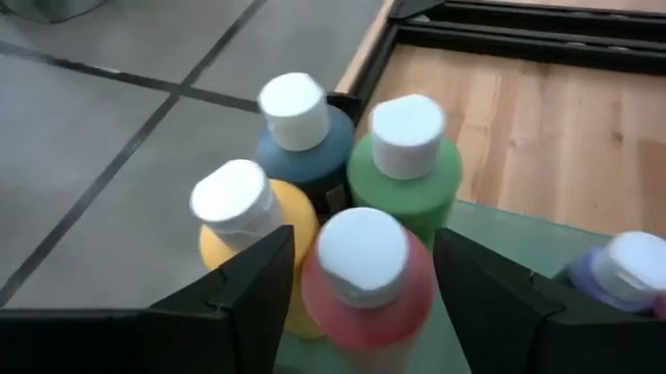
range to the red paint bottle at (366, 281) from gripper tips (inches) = 0.6
